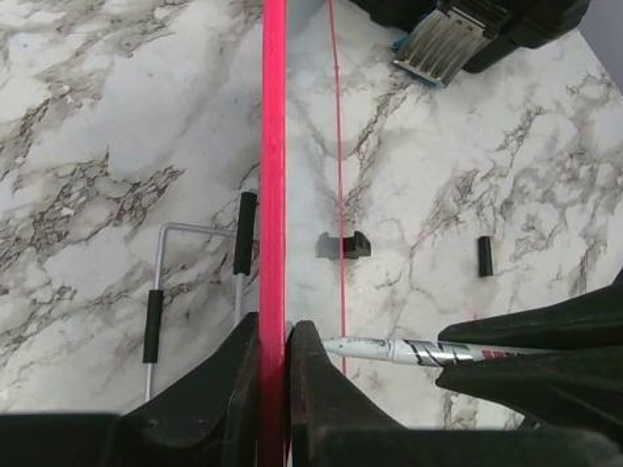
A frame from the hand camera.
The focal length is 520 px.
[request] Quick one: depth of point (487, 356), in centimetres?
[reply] Around 19.0 centimetres.
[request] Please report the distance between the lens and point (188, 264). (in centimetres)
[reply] Around 38.7 centimetres.
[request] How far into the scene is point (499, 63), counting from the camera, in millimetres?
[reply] Around 603 millimetres.
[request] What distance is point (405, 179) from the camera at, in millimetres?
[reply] Around 500 millimetres.
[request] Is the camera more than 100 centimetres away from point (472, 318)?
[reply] No.
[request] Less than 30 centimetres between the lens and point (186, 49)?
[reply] No.
